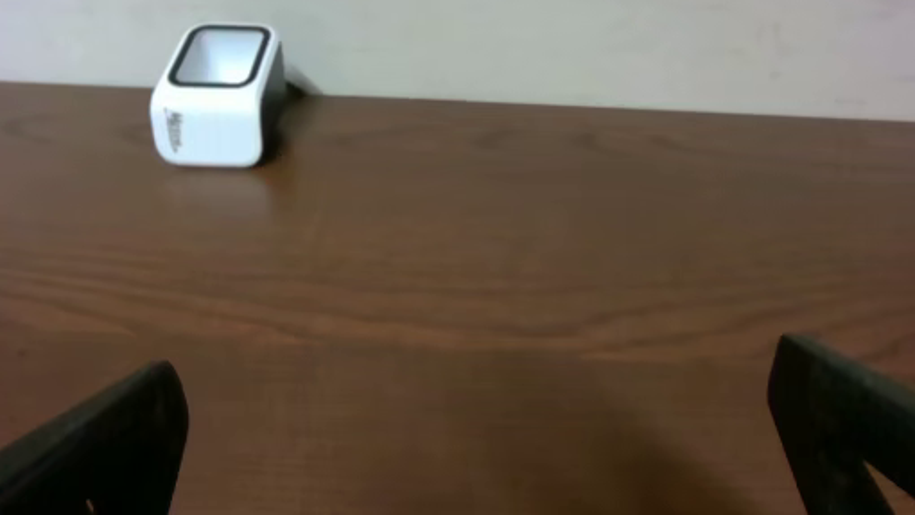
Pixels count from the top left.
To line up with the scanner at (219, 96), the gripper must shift left.
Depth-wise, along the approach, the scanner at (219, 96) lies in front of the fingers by 14.6 inches.
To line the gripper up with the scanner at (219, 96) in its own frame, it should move 7.5 inches left and 2.0 inches down.
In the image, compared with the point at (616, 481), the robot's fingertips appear higher.
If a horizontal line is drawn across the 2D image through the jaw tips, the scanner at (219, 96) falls above it.
